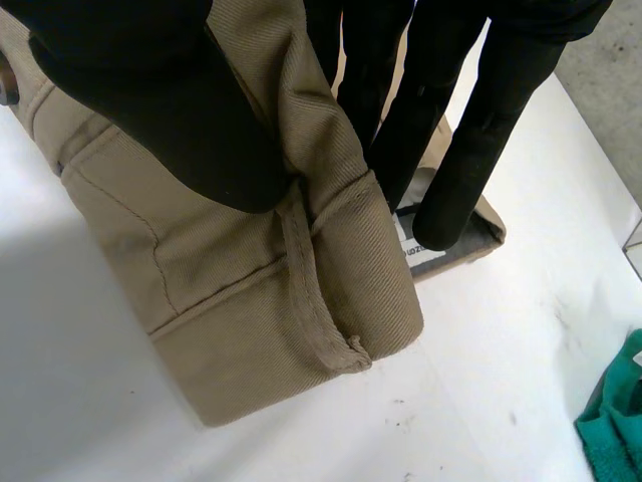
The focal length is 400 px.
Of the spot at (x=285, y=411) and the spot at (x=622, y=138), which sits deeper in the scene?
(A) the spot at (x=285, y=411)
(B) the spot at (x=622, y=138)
(B)

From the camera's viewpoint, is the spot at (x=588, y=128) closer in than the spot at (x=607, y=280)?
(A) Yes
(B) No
(B)

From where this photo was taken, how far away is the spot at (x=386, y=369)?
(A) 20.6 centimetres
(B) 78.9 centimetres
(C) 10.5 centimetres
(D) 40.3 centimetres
(A)

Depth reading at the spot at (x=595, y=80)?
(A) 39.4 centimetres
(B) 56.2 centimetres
(B)

